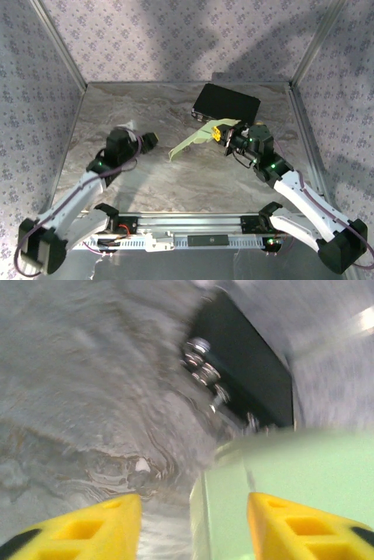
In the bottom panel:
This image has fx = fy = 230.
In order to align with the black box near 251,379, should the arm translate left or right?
right
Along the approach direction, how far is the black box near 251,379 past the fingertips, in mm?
~351 mm
